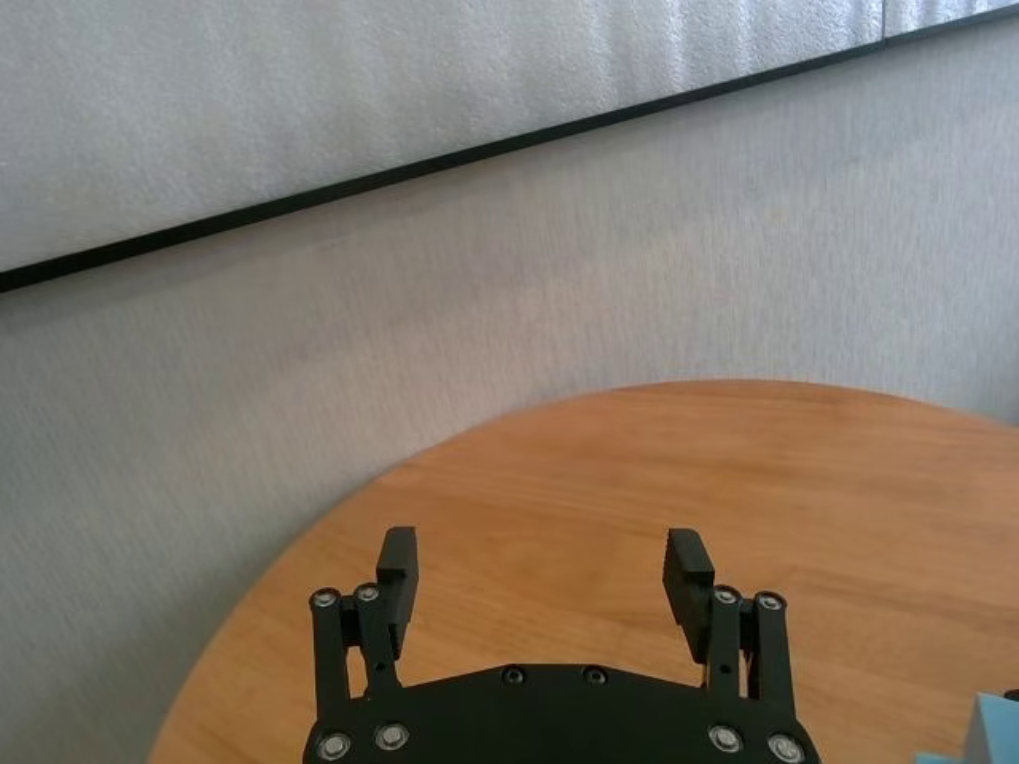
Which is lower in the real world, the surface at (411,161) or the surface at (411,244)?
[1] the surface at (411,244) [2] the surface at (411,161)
1
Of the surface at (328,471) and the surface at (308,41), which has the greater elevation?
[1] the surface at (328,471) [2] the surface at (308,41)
2
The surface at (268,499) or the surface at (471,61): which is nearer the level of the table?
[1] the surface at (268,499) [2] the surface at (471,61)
1
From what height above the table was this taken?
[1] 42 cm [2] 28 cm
2
